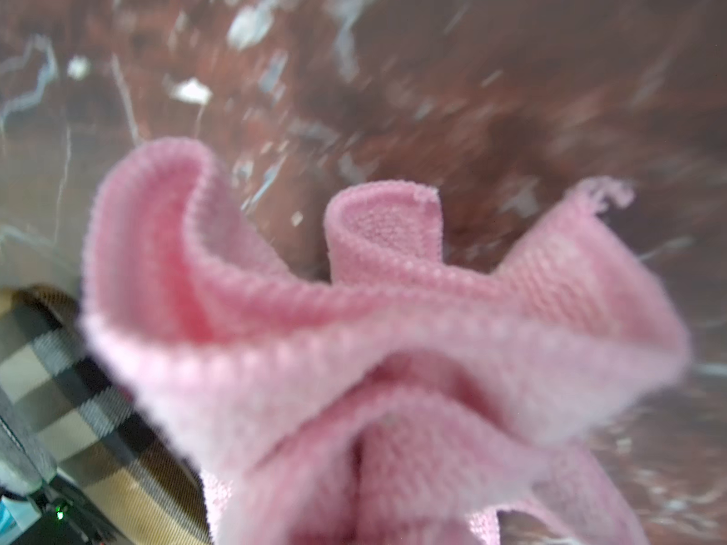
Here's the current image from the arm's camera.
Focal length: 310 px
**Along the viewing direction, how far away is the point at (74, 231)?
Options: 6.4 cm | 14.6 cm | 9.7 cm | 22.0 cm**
14.6 cm

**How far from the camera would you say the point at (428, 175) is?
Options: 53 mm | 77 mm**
77 mm

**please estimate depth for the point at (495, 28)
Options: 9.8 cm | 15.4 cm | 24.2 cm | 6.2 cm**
6.2 cm

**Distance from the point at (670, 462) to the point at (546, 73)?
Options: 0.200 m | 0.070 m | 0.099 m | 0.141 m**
0.099 m

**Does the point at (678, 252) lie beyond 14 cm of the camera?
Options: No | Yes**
No

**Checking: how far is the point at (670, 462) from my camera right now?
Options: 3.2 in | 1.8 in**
3.2 in

